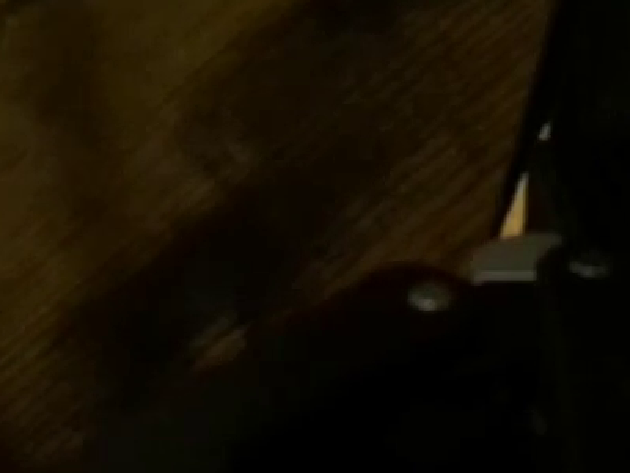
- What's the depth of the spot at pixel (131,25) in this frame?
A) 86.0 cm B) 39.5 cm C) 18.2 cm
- C)
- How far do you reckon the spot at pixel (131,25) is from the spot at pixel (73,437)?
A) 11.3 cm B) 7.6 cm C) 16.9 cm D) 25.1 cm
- B)
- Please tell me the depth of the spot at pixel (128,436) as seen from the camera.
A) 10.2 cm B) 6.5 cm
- A)
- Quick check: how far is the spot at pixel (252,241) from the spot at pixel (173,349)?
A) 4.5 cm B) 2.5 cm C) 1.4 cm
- B)
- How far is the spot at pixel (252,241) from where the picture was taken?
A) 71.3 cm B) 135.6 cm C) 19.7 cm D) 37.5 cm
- C)
